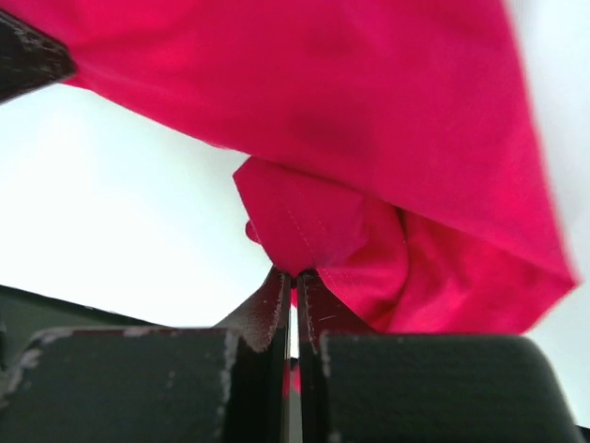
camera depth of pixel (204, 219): 233 millimeters.
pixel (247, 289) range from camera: 246 millimeters.
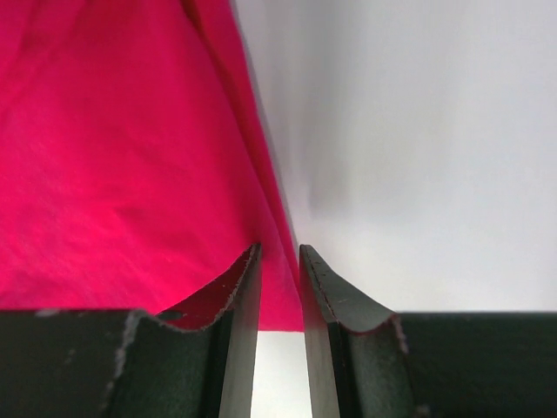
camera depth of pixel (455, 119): 126 millimeters.
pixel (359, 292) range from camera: 92 millimeters.
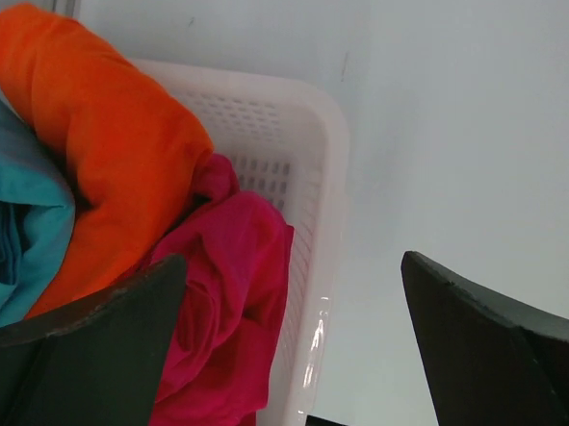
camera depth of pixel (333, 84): 318 millimeters.
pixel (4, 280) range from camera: 213 millimeters.
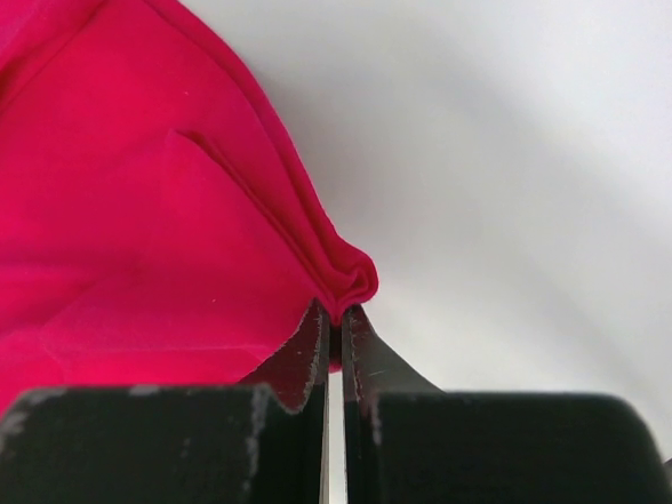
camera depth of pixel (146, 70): 199 millimeters.
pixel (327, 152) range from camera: 214 millimeters.
